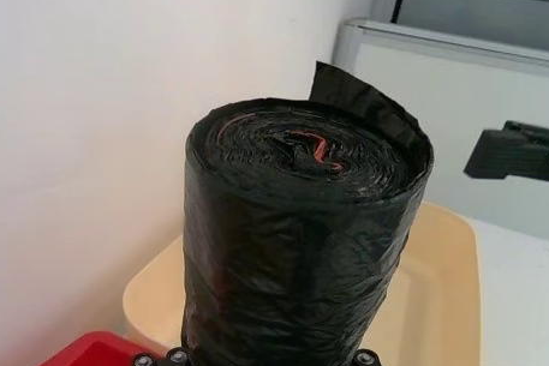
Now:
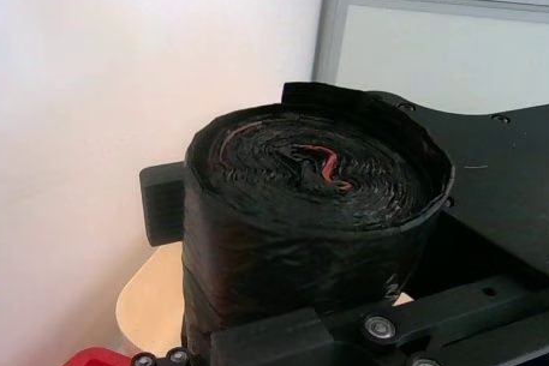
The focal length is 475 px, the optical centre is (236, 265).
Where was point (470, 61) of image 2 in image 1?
[473, 105]
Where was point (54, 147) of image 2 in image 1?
[82, 140]
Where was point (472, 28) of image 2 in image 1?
[476, 74]
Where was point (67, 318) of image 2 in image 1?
[75, 305]
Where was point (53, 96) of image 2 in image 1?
[87, 94]
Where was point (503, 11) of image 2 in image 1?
[506, 61]
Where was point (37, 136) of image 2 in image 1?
[69, 128]
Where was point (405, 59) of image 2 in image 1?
[412, 98]
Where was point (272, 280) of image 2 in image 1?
moved
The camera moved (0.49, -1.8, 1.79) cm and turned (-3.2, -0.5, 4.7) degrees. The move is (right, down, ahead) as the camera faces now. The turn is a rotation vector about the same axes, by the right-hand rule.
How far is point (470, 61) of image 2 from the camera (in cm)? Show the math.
In image 1: (473, 105)
Lens distortion: small
With the camera's turn undone = (473, 105) rotated by (3.2, 0.5, -4.7) degrees = (468, 54)
Disparity in y = 54 − 61 = -7 px, too small to triangulate
Depth ≈ 67.3 cm
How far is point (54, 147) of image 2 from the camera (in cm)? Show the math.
In image 1: (82, 140)
Lens distortion: small
With the camera's turn undone = (82, 140) rotated by (3.2, 0.5, -4.7) degrees = (73, 125)
Disparity in y = 125 − 147 = -22 px
Pixels from centre = 125 − 265 = -140 px
Depth = (focal length × move down − pixels from centre × move ahead) / disparity = (475 × (-1.8) − (-140) × 1.79) / (-22) = (-855 − (-250.6)) / (-22) = -604.4 / (-22) = 27.5 cm
